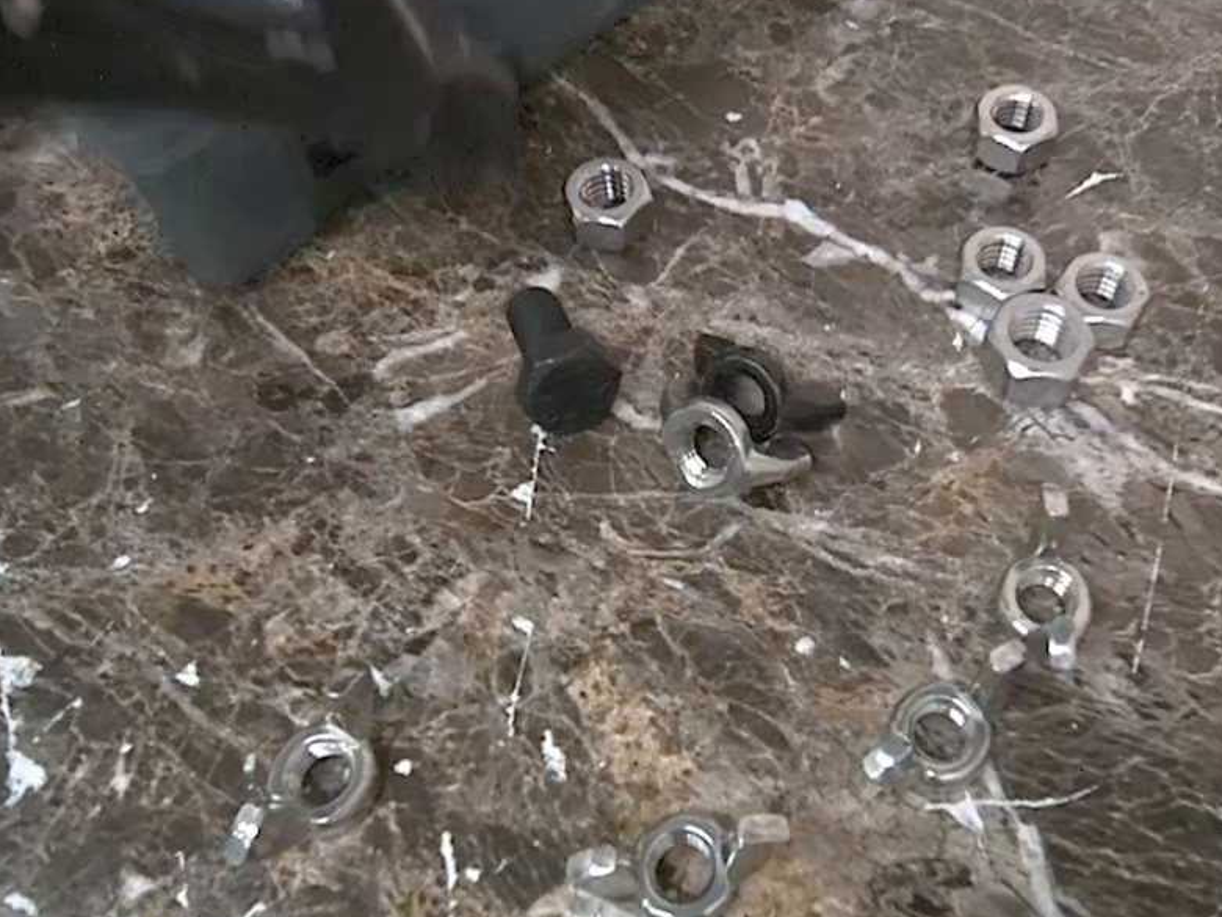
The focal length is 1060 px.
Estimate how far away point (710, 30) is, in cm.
31.9
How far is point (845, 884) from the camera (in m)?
0.204
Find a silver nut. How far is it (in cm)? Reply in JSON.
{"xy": [1041, 345], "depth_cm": 26.2}
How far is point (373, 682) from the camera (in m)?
0.223
